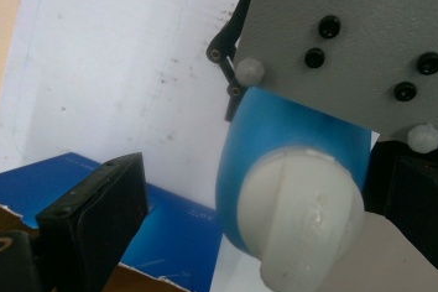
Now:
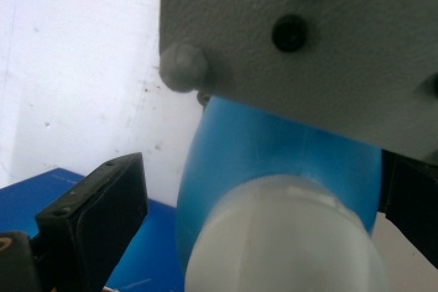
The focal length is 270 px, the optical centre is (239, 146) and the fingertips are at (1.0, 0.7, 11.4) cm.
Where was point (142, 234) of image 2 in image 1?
[152, 221]
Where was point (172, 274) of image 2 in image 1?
[182, 256]
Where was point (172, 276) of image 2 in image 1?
[182, 258]
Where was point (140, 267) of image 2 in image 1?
[153, 248]
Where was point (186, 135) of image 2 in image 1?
[198, 127]
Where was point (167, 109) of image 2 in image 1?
[182, 101]
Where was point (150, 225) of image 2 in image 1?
[159, 214]
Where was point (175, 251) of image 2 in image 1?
[185, 238]
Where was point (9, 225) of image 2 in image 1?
[17, 203]
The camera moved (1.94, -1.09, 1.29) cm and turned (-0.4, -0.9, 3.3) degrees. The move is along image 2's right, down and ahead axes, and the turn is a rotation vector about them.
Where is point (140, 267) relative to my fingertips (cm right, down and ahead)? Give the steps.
Same point in image 1: (153, 248)
Lens distortion: small
Without the rotation = (153, 248) rotated by (0.4, 0.9, -3.3) degrees = (164, 250)
Shift in x = 164 - 140 = 24 px
Pixels from centre = 164 - 239 = -75 px
Depth = (focal length · move right - pixels from centre · move ahead) / shift = (270 · 1.94 - (-75) · 1.29) / 24 = (523.8 - (-96.75)) / 24 = 620.55 / 24 = 25.9 cm
Right of the camera ≈ -9.6 cm
Down from the camera ≈ 11.8 cm
From the fingertips = (right, down, depth) - fingertips = (-9.6, 11.8, 25.9) - (1.0, 0.7, 11.4) = (-10.6, 11.1, 14.5) cm
Between the fingers? no
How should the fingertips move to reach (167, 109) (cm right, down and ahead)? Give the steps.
Same point in image 1: (182, 101)
Lens distortion: small
Without the rotation = (182, 101) rotated by (0.4, 0.9, -3.3) degrees = (184, 102)
Shift in x = 184 - 167 = 17 px
Pixels from centre = 184 - 239 = -55 px
Depth = (focal length · move right - pixels from centre · move ahead) / shift = (270 · 1.94 - (-55) · 1.29) / 17 = (523.8 - (-70.95)) / 17 = 594.75 / 17 = 35.0 cm
Right of the camera = (x - centre x) · depth / focal length = (167 - 239) · 35.0 / 270 = -9.3 cm
Down from the camera = (y - centre y) · depth / focal length = (109 - 146) · 35.0 / 270 = -4.8 cm
From the fingertips = (right, down, depth) - fingertips = (-9.3, -4.8, 35.0) - (1.0, 0.7, 11.4) = (-10.3, -5.5, 23.6) cm
Between the fingers? no
